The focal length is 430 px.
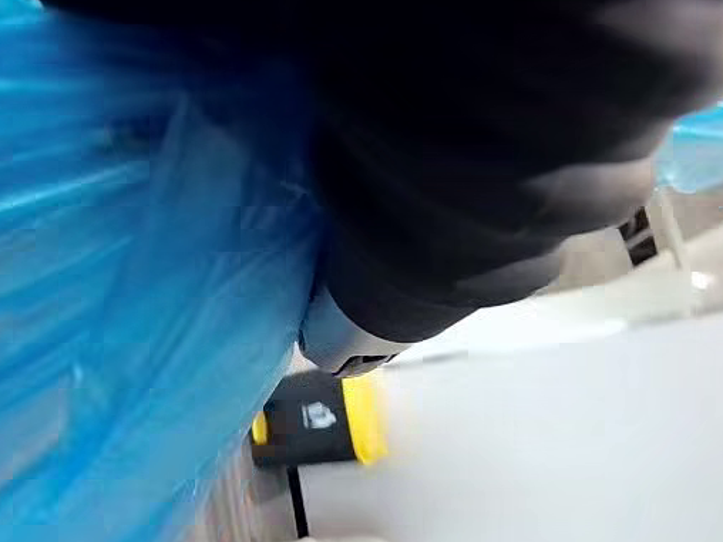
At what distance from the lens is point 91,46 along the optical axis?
10.2 centimetres

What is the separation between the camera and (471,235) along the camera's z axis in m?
0.101

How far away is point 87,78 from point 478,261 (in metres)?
0.110

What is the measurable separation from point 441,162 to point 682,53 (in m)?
0.038

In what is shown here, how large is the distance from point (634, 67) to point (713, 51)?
12mm

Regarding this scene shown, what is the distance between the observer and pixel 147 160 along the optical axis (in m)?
0.109

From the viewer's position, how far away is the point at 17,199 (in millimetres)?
126

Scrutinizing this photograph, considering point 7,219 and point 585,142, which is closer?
point 585,142

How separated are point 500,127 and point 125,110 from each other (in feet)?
0.288

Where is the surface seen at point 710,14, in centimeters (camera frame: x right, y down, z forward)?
(4.8, -3.6, 6.3)

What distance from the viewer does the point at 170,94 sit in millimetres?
107

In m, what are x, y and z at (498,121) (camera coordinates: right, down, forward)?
(0.024, -0.027, 0.079)

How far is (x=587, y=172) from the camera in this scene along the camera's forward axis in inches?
3.51

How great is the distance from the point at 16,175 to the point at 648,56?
16.3cm

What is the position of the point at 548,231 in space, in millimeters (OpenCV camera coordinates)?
(45, -9, 106)

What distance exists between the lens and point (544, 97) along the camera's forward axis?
0.077 m

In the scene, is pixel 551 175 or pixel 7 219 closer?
pixel 551 175

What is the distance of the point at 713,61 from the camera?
0.218 ft

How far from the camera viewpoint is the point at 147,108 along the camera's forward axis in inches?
4.19

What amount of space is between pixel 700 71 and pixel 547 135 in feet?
0.072
